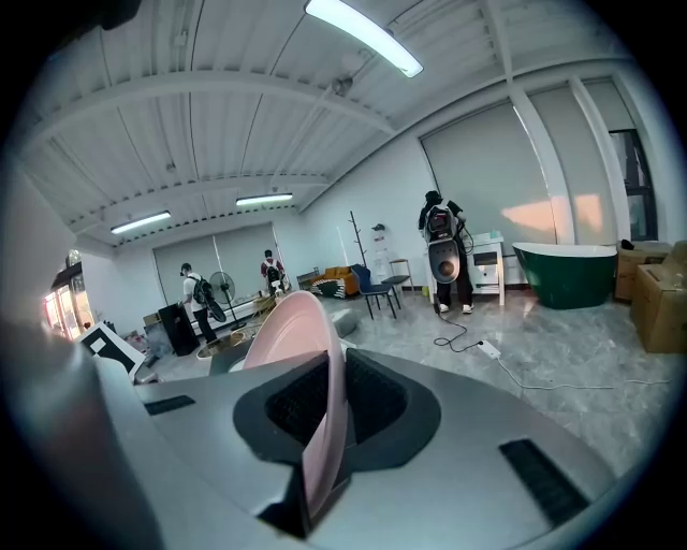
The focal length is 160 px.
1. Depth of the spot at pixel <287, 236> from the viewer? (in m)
4.70 m
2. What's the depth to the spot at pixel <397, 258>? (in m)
2.96 m
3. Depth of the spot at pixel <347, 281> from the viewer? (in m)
3.33 m
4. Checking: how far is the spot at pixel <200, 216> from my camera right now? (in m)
3.14 m
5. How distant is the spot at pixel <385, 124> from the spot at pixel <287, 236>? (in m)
3.82 m
